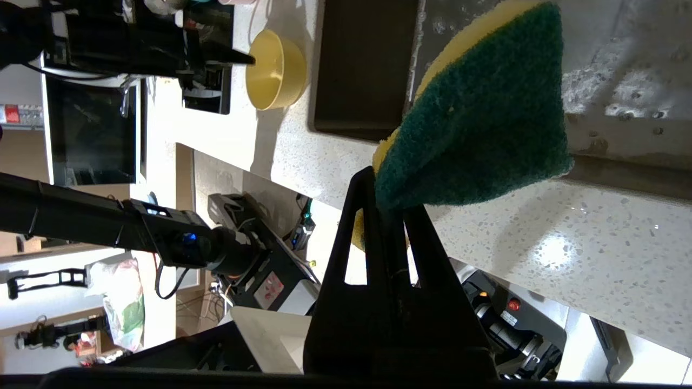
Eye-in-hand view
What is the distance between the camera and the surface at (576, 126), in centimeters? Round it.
44 cm from the camera.

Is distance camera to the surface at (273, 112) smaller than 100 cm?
yes

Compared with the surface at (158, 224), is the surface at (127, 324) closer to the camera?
no

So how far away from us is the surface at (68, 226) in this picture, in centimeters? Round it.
I'd estimate 47 cm.

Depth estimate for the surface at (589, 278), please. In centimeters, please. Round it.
Roughly 27 cm from the viewpoint.

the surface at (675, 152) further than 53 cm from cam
no

